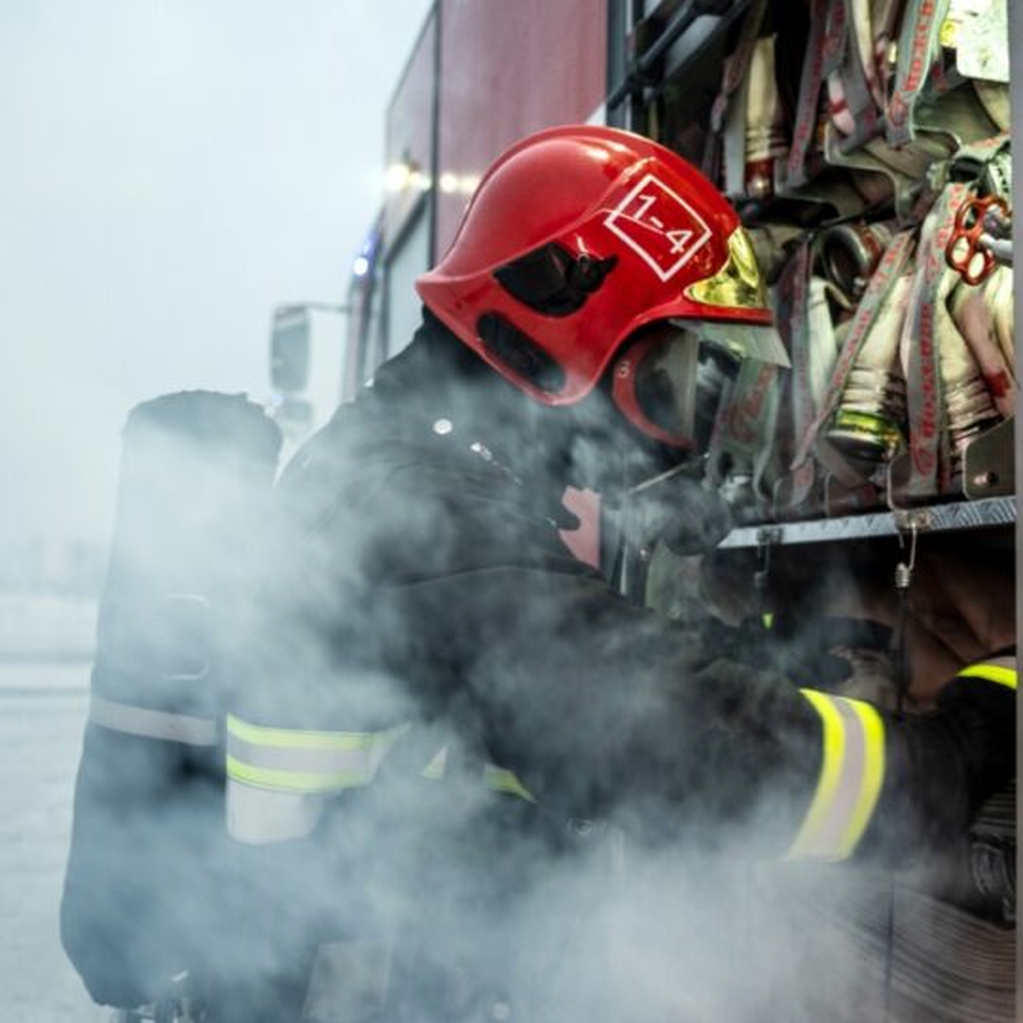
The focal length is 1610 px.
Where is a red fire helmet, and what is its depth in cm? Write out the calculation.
Position in the image: (592, 258)
Edges: (417, 285), (747, 235)
Apparent span = sqrt((747 - 417)^2 + (285 - 235)^2) = 334 px
Real span ≈ 31.5 cm
Distance from the camera = focal length * real span / apparent span = 1610 * 31.5 / 334 = 151.8 cm
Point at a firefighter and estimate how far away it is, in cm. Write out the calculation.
Position in the image: (499, 588)
Edges: (470, 201), (675, 838)
Apparent span = sqrt((675 - 470)^2 + (838 - 201)^2) = 669 px
Real span ≈ 54.3 cm
Distance from the camera = focal length * real span / apparent span = 1610 * 54.3 / 669 = 130.7 cm
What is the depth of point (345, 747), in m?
1.327
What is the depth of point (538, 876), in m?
1.545
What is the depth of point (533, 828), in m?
1.517
